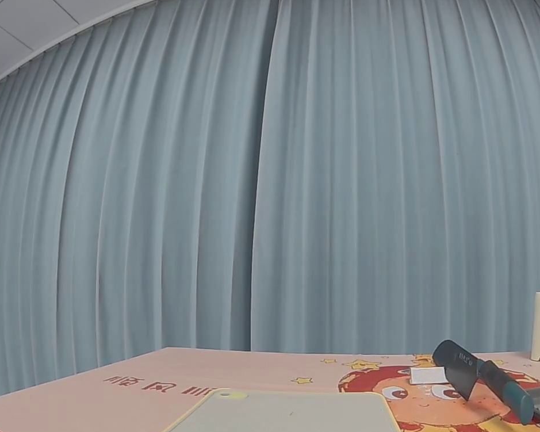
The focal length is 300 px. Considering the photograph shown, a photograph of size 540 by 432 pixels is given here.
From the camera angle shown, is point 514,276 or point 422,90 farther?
point 422,90

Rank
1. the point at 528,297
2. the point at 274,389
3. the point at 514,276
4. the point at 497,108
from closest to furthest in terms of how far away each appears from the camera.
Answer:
the point at 274,389 → the point at 528,297 → the point at 514,276 → the point at 497,108

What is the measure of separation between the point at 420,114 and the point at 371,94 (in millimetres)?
245

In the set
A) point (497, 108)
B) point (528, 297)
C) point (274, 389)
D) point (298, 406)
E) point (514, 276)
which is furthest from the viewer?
point (497, 108)

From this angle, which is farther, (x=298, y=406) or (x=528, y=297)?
(x=528, y=297)

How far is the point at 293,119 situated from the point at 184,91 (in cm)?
64.1

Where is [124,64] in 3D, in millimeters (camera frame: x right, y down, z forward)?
(-958, -1009, 1876)

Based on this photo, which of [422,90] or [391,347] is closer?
[391,347]

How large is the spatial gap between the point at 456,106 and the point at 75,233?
6.833ft

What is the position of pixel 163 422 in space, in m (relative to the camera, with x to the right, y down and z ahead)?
(-0.137, 0.229, 0.291)

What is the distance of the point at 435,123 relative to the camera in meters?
1.241

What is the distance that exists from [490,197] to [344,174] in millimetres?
638

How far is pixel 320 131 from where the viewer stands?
136.4cm

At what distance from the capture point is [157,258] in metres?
1.406

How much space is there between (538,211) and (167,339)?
181.4 cm

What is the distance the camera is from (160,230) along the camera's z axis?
4.686 ft

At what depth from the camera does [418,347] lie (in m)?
1.003

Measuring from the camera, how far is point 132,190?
1533 mm

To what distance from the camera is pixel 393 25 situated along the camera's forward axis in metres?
1.438

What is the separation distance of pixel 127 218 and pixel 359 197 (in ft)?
3.696

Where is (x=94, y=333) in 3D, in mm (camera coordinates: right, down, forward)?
(-972, 568, 1444)

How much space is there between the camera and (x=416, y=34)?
140.9 cm

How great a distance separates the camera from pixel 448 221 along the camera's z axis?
3.603 feet
